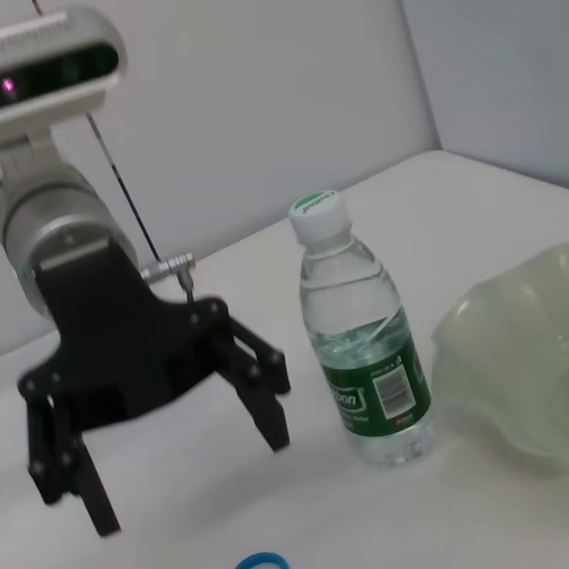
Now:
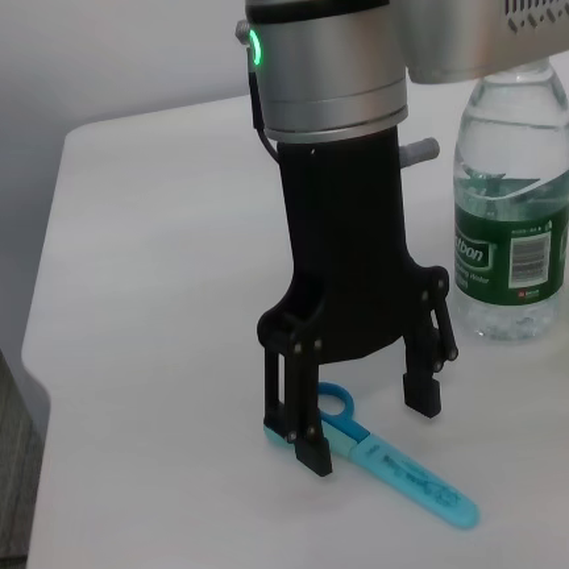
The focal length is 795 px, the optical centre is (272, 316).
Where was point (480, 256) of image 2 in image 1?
[353, 400]
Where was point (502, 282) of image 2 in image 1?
[379, 416]
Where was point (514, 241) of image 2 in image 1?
[375, 381]
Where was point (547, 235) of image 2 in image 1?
[400, 367]
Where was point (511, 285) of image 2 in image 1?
[388, 416]
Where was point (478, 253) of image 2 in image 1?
[352, 398]
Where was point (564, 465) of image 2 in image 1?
[477, 566]
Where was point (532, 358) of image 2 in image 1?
[428, 473]
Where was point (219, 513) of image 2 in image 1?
out of view
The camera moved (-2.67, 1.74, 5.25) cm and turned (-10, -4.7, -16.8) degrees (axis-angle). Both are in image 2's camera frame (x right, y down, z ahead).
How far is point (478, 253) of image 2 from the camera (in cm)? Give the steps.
Match in image 1: (352, 398)
Lens distortion: small
Corrected for the turn = (352, 398) rotated by (10, 4.7, 16.8) degrees = (410, 290)
Parallax in x = 410 - 478 = -68 px
Pixels from centre = 410 - 272 = 138 px
Depth = (focal length × move right - pixels from centre × move ahead) / parallax = (795 × (-2.67) - 138 × 5.25) / (-68) = (-2122.65 - 724.5) / (-68) = -2847.15 / (-68) = 41.9 cm
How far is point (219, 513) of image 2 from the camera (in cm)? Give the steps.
Match in image 1: out of view, so can't triangulate
Depth ≈ 38.3 cm
